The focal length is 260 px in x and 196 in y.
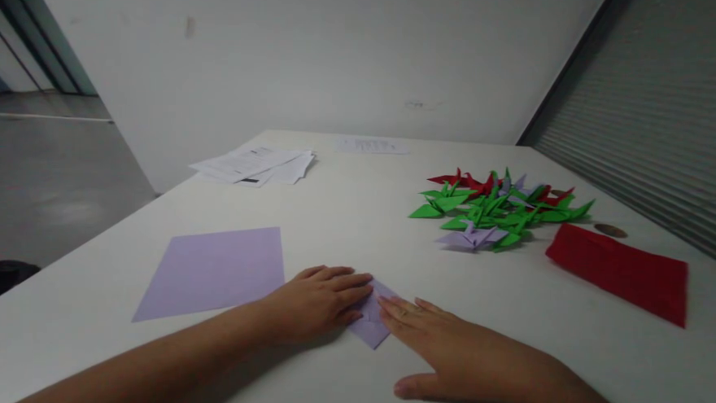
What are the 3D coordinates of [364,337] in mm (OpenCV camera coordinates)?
(7, 229, 345)

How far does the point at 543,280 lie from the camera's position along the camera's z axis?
0.467 metres

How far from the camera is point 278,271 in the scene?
1.380ft

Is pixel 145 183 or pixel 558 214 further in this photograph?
pixel 145 183

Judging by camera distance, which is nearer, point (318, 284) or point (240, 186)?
point (318, 284)

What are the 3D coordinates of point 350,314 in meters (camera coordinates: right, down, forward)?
(-0.012, 0.196, 0.350)

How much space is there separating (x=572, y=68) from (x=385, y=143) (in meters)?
0.749

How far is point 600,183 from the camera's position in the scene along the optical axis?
2.721 feet

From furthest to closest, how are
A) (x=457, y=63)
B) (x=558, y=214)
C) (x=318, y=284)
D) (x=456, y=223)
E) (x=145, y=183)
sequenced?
(x=145, y=183)
(x=457, y=63)
(x=558, y=214)
(x=456, y=223)
(x=318, y=284)

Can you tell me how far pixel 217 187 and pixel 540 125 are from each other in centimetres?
124.7

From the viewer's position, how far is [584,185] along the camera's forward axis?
83.2 centimetres

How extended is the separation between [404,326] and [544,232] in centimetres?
41.6

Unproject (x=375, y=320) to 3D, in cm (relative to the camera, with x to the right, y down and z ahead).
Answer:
(2.2, 21.5, 37.0)

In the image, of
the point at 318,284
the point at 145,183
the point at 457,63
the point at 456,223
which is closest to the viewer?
the point at 318,284

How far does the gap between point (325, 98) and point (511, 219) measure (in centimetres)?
95.3

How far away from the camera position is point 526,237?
56.1cm

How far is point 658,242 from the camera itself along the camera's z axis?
0.575m

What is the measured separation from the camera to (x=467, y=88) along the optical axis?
109.0cm

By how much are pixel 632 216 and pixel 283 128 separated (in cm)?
119.2

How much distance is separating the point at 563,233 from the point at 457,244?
9.94 inches

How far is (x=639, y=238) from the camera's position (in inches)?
23.15

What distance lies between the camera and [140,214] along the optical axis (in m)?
0.503
